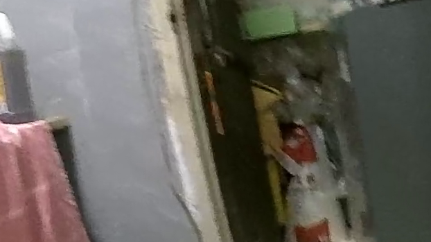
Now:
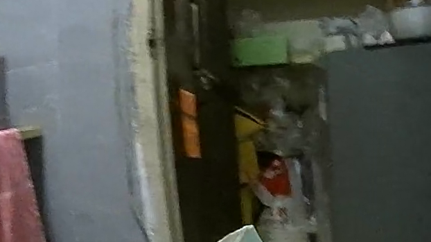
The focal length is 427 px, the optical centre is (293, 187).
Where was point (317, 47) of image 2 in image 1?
[325, 13]
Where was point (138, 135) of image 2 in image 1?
[170, 111]
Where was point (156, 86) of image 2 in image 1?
[182, 60]
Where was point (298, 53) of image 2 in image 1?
[306, 21]
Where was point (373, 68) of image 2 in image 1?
[388, 26]
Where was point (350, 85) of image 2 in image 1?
[370, 43]
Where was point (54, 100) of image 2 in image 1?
[78, 88]
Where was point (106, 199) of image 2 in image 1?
[143, 180]
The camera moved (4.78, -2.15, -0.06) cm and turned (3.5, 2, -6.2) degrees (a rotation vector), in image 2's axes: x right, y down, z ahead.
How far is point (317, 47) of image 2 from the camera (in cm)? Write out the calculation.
Match in image 1: (325, 13)
Lens distortion: too large to triangulate
Estimated depth ≈ 196.6 cm
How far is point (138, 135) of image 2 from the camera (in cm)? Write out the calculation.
Match in image 1: (170, 111)
Lens distortion: too large to triangulate
Estimated depth ≈ 73.9 cm
